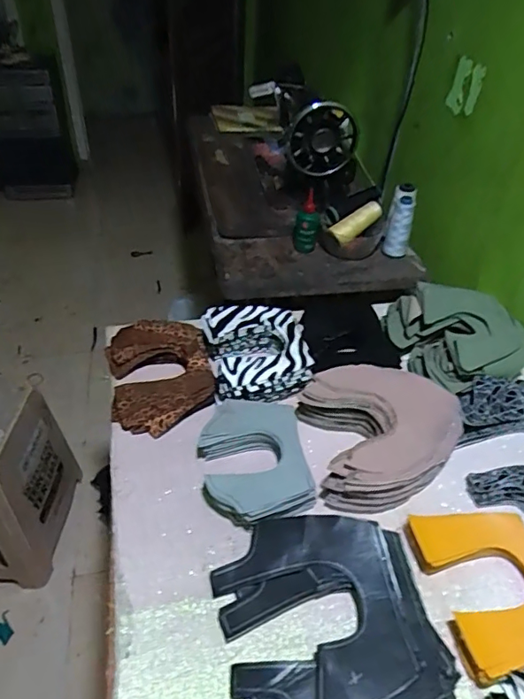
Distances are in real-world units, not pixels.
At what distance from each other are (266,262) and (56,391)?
97.9 cm

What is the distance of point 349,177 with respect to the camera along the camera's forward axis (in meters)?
1.03

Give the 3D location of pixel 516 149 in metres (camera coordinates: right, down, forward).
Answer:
(0.364, -0.285, 0.753)

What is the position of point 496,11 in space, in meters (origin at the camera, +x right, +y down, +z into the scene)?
(0.351, -0.507, 0.790)

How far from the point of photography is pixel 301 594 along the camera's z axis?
1.693 feet

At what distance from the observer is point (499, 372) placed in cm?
69.7

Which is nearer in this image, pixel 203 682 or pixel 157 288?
pixel 203 682

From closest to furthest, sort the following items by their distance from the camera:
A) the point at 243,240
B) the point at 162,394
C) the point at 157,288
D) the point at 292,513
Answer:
1. the point at 292,513
2. the point at 162,394
3. the point at 243,240
4. the point at 157,288

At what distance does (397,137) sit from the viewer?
104.9cm

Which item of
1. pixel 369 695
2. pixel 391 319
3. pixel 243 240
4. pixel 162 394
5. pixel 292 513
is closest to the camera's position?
pixel 369 695

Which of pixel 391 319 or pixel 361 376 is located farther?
pixel 391 319

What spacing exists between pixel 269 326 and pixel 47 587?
89.5cm

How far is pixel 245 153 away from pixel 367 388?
30.83 inches

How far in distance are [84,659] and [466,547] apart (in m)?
0.92

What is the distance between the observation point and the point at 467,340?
715 millimetres

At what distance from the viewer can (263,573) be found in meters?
0.53

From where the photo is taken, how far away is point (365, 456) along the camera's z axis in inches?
23.22

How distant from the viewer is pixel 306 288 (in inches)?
36.48

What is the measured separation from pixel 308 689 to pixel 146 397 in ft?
1.25

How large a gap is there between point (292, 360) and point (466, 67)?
564 mm

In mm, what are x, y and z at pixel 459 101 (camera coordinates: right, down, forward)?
(331, -416, 882)

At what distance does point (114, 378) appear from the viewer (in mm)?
743
